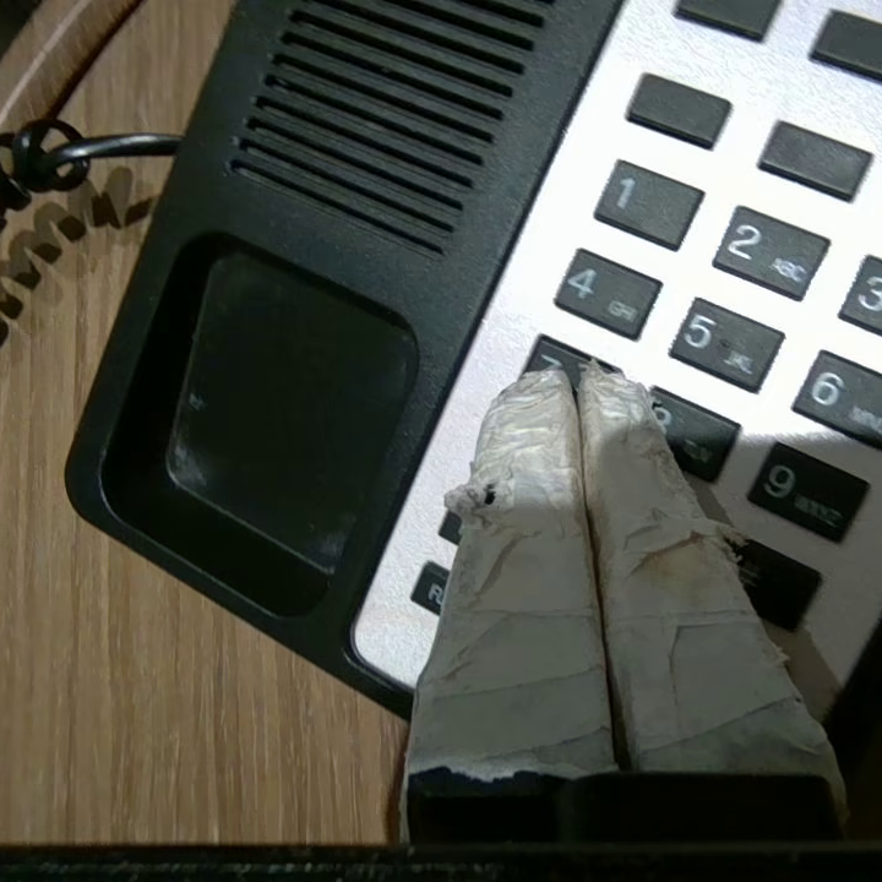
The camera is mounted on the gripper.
The range from the camera to the keypad is 5 inches.
